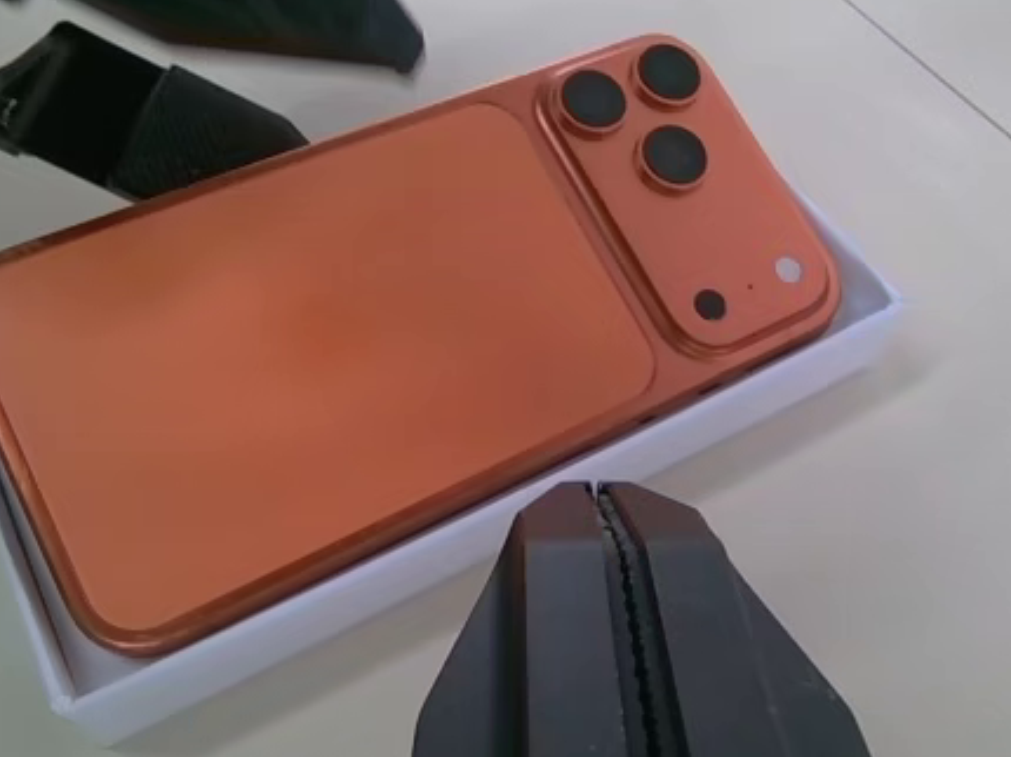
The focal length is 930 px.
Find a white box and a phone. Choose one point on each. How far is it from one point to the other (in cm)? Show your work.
White box: at (116, 697), depth ≈ 14.2 cm
Phone: at (534, 292), depth ≈ 17.5 cm
Gap in the image plane ≈ 9.4 cm
Depth gap = 17.5 − 14.2 = 3.3 cm
Total distance = √(gap in the image plane² + depth gap²) = √(9.4² + 3.3²) = 10.0 cm
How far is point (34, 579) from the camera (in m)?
0.148
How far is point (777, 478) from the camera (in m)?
0.197
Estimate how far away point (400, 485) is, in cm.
15.5
